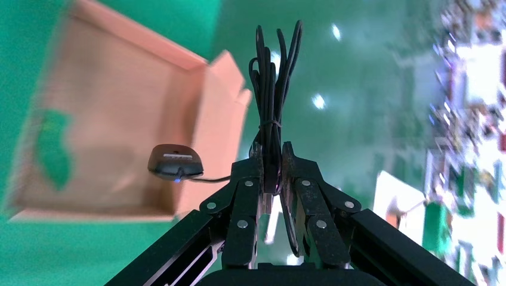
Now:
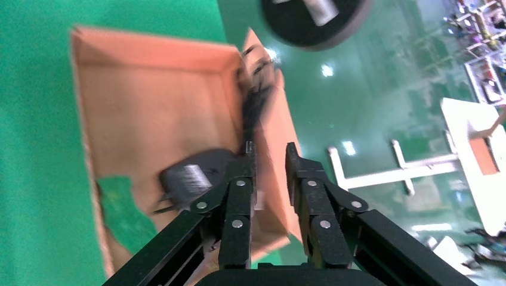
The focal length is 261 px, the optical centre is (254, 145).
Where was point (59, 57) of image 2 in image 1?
[51, 2]
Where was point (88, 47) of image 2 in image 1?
[80, 5]
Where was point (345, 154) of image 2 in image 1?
hidden
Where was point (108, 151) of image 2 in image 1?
[59, 94]
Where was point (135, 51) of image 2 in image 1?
[121, 25]
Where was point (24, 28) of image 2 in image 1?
out of view
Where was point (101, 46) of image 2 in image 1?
[92, 9]
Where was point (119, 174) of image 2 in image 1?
[60, 116]
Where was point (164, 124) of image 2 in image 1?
[120, 93]
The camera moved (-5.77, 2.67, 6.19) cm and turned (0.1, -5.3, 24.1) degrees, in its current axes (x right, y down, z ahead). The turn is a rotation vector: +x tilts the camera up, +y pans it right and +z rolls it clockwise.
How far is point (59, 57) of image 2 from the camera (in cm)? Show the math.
In image 1: (51, 2)
Lens distortion: small
Without the rotation = (51, 2) rotated by (-0.1, 5.3, -24.1) degrees = (50, 96)
Disparity in y = 96 - 57 = 39 px
Pixels from centre = 96 - 145 = -49 px
Depth = (focal length * move down - pixels from centre * move ahead) / disparity = (261 * 2.67 - (-49) * 6.19) / 39 = (696.87 - (-303.31)) / 39 = 1000.18 / 39 = 25.6 cm
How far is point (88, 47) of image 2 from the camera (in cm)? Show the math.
In image 1: (80, 5)
Lens distortion: small
Without the rotation = (80, 5) rotated by (-0.1, 5.3, -24.1) degrees = (74, 87)
Disparity in y = 87 - 47 = 40 px
Pixels from centre = 87 - 145 = -58 px
Depth = (focal length * move down - pixels from centre * move ahead) / disparity = (261 * 2.67 - (-58) * 6.19) / 40 = (696.87 - (-359.02)) / 40 = 1055.89 / 40 = 26.4 cm
